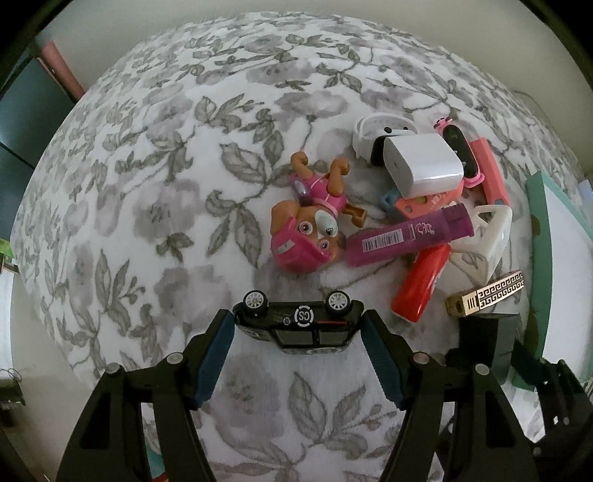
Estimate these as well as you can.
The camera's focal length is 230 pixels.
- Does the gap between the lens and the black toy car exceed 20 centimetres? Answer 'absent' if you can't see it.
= no
